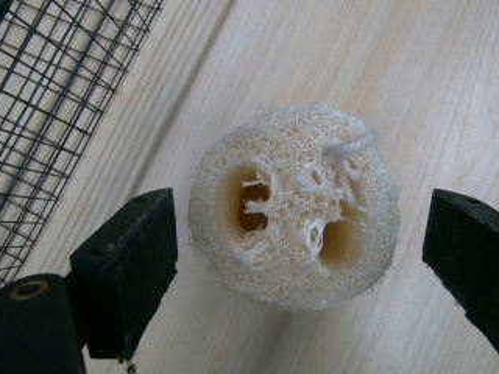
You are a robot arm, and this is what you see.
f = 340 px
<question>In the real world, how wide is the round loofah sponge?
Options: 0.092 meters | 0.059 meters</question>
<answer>0.059 meters</answer>
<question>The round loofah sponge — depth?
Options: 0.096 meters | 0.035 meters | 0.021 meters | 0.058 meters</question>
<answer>0.096 meters</answer>
